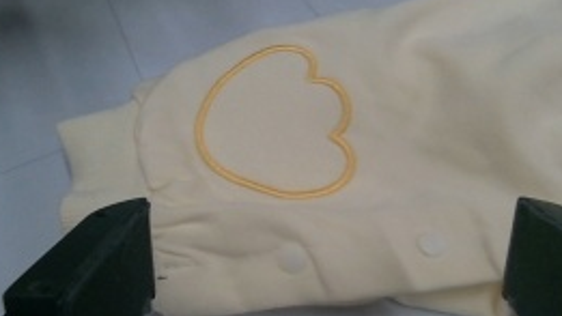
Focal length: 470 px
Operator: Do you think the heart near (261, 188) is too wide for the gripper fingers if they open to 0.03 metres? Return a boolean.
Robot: True
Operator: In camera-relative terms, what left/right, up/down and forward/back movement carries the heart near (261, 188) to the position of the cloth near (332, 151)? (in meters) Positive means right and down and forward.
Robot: [0.025, -0.013, 0.008]
